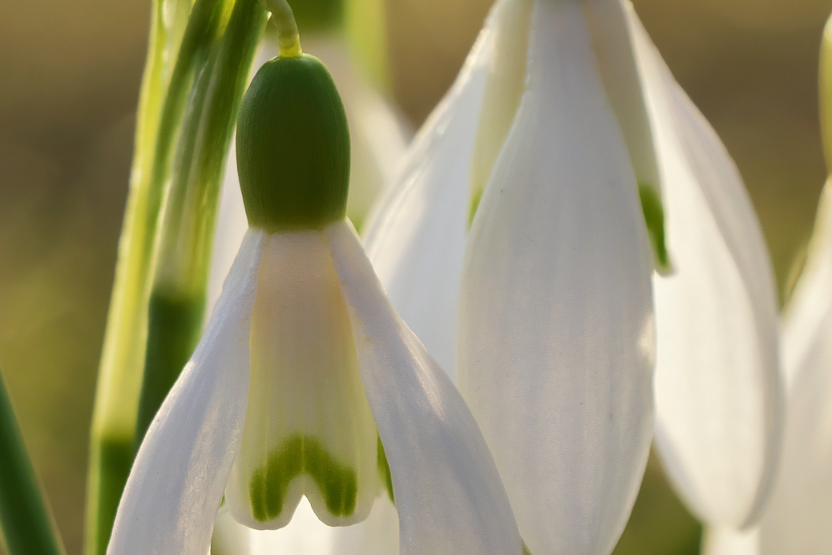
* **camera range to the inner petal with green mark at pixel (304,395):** 10.0 centimetres
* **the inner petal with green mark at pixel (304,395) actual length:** 1.0 centimetres
